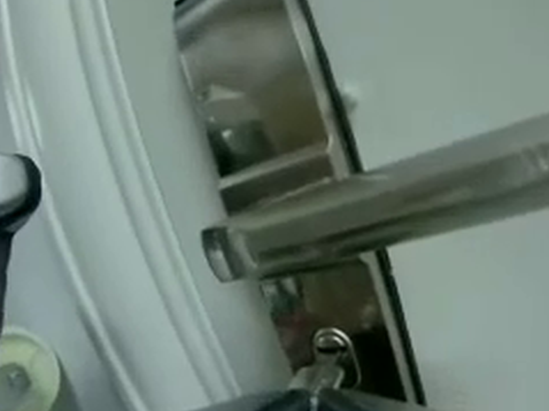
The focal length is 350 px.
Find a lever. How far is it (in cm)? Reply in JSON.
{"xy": [444, 182], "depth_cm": 7.2}
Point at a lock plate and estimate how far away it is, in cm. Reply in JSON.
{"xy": [249, 67], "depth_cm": 14.5}
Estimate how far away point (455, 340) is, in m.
0.150
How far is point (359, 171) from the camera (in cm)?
14.2
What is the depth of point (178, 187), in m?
0.197
